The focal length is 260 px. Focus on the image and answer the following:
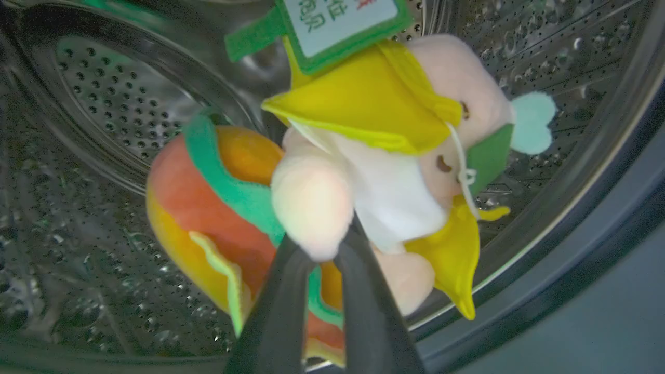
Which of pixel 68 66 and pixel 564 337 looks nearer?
pixel 564 337

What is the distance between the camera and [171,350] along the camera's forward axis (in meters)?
0.16

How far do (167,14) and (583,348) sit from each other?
42.1 cm

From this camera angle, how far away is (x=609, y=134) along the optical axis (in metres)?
0.13

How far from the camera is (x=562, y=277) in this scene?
0.14 metres

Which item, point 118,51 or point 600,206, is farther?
point 118,51

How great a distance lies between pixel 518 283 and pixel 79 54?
1.466ft

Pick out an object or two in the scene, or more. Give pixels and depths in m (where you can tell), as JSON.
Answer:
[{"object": "perforated steel drum", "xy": [104, 104], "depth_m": 0.283}, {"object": "plush toy", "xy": [363, 156]}]

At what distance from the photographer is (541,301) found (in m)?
0.14

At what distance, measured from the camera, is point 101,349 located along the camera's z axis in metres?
0.14

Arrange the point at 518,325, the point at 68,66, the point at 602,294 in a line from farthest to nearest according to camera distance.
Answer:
1. the point at 68,66
2. the point at 518,325
3. the point at 602,294

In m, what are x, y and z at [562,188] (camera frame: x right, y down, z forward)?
(0.142, 0.004, 0.150)

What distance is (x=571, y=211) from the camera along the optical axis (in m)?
0.14

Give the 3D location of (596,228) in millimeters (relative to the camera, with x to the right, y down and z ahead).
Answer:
(142, 25, 128)

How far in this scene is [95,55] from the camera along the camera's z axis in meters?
0.26

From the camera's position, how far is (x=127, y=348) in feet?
0.49

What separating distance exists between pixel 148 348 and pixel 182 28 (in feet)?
0.98

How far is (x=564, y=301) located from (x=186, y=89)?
39.7cm
